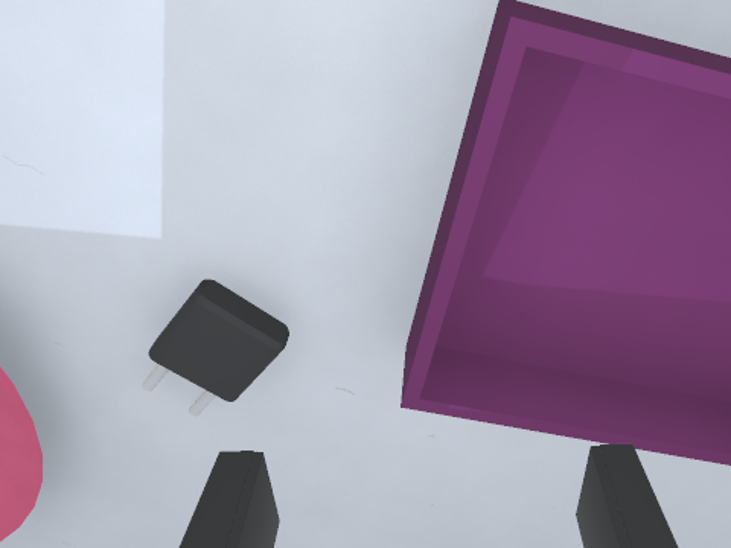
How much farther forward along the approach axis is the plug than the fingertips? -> 90 millimeters.
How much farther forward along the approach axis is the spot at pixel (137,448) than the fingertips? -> 104 millimeters.
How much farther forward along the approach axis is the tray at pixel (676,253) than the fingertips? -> 96 millimeters.
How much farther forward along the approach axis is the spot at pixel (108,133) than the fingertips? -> 106 millimeters.
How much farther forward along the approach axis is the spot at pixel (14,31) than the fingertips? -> 107 millimeters.
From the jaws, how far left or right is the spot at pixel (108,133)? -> 92 millimeters to the left.
